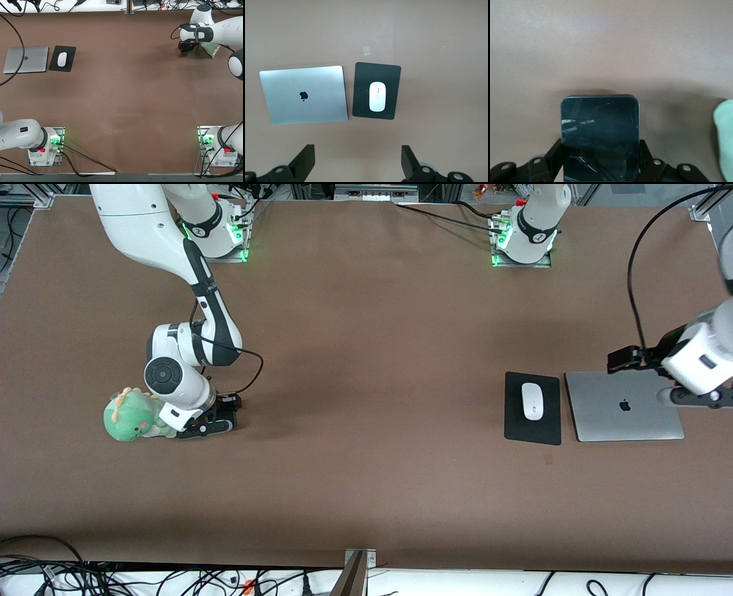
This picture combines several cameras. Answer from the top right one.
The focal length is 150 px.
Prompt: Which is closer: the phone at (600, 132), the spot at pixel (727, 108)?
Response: Closer: the phone at (600, 132)

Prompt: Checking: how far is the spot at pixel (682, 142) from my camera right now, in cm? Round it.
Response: Looks like 19 centimeters.

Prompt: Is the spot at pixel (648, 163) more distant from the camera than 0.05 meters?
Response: yes

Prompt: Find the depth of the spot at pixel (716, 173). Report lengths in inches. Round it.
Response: 8 inches, roughly.

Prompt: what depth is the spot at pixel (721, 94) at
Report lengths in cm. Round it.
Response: 18 centimeters or so.

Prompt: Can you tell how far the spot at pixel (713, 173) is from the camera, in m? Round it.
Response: Roughly 0.20 meters from the viewpoint.

